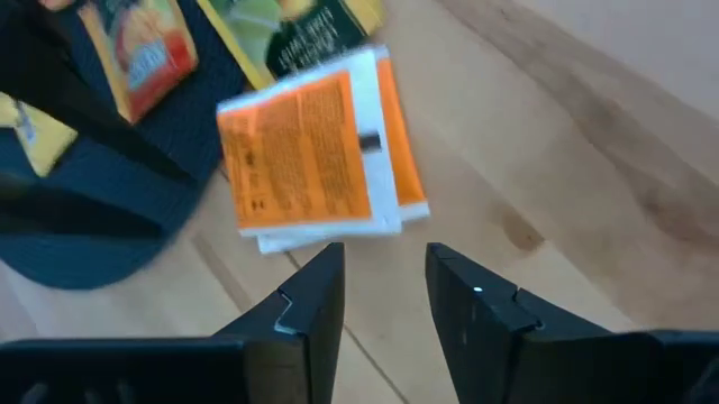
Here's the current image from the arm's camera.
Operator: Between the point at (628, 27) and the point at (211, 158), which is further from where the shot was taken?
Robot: That's the point at (211, 158).
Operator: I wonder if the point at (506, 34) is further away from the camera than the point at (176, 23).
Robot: no
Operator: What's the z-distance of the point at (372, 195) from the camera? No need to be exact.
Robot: Depth: 136 mm.
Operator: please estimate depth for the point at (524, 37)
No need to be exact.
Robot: Depth: 121 mm.
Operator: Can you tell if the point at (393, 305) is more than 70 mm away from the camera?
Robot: yes
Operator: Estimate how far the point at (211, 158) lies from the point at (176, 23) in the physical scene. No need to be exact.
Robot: Straight line: 69 mm.
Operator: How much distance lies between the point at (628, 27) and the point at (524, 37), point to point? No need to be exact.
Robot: Straight line: 29 mm.
